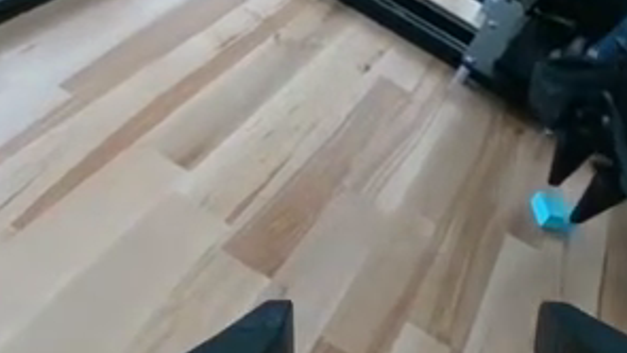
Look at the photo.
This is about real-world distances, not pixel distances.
Q: how far is it the spot at (117,205) to the spot at (392,9)
Use a full sentence.
A: The vector from the spot at (117,205) to the spot at (392,9) has a length of 0.402 meters.
Q: Estimate how far from the lens the spot at (15,39) is. Use a full sentence.
A: In camera coordinates, the spot at (15,39) has a depth of 0.521 meters.
Q: Farther one, the spot at (392,9) or the spot at (536,262)? Use a full sentence.
A: Given the spot at (392,9) and the spot at (536,262), the farther one from the lens is the spot at (392,9).
Q: If I'm looking through this camera, how far away is the spot at (462,109)? Use a full sentence.
A: From the viewpoint of this photo, the spot at (462,109) is 0.668 meters away.
Q: distance from the spot at (171,230) to the spot at (409,277)? Use a full sentence.
A: The spot at (171,230) and the spot at (409,277) are 0.166 meters apart.
Q: Depth reading at the spot at (409,277)? Use a full sentence.
A: Measured from the camera, the spot at (409,277) is 0.480 meters away.
Q: How far into the scene is the spot at (117,205), counting from the camera? Use a full sentence.
A: The image puts the spot at (117,205) at a depth of 0.440 meters.
